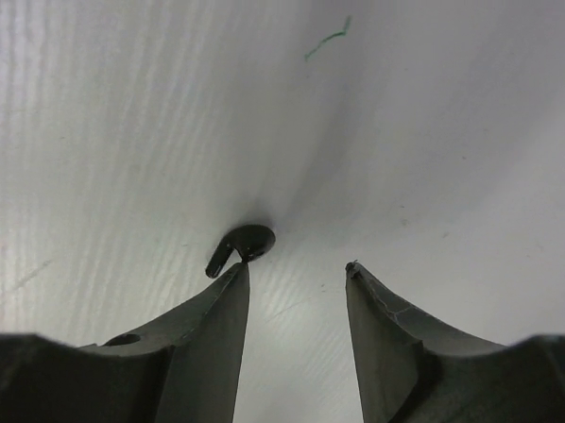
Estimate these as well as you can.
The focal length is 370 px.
In gripper-forward terms, how far away is the small shiny black earbud seen at (252, 241) from the tips? (in centimetres)

0.6 cm

On which side, left or right, of the fingers is the small shiny black earbud seen at (252, 241)?

left

